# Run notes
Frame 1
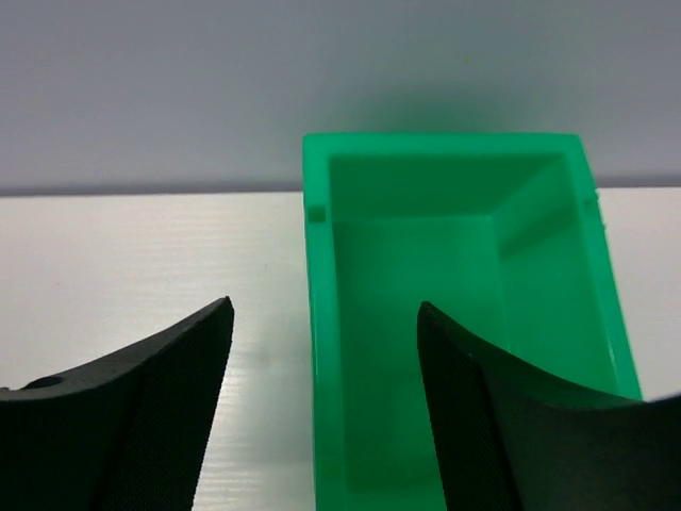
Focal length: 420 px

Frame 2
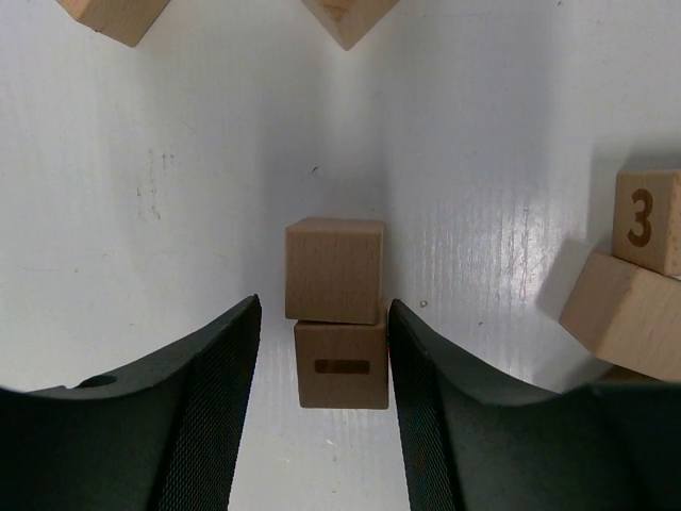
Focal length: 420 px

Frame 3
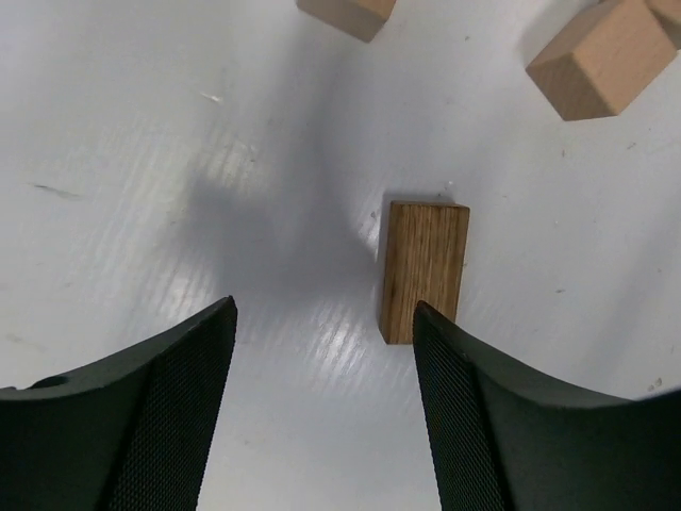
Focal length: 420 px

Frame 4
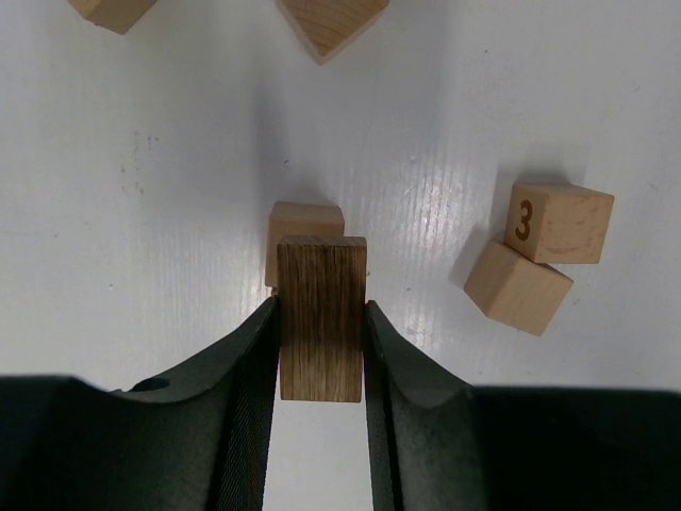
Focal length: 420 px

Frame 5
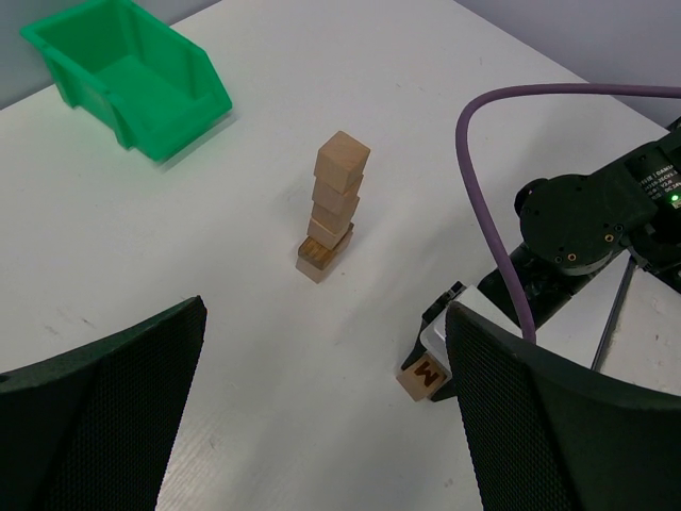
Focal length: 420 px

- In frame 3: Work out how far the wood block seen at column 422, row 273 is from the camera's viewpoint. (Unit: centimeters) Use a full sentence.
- The distance from the camera to the wood block seen at column 422, row 273 is 17.0 centimetres.
